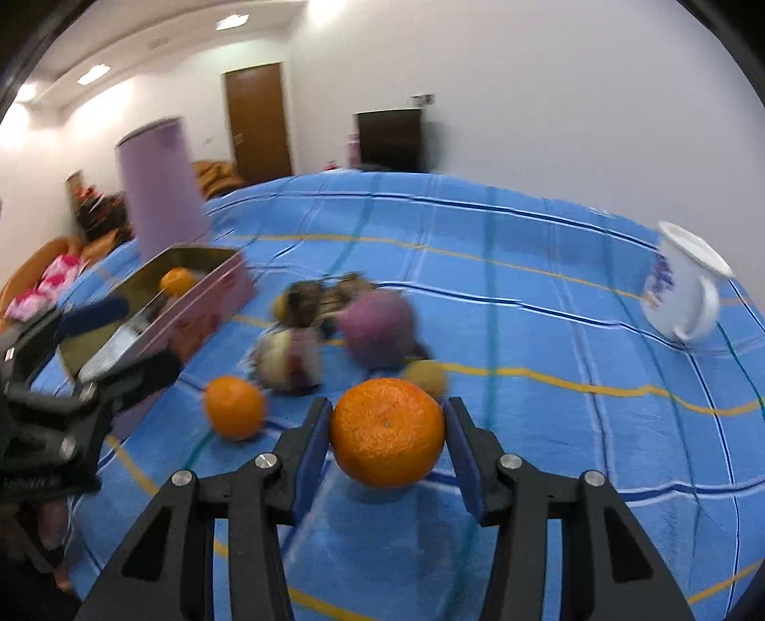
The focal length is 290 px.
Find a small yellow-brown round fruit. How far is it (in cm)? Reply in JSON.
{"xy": [426, 374], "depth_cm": 16.1}
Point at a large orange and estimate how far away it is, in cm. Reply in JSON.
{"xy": [386, 428], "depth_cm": 10.1}
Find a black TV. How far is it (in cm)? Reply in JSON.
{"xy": [388, 134], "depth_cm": 165.3}
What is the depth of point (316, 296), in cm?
20.1
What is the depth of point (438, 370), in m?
0.162
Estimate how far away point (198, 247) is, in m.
0.266
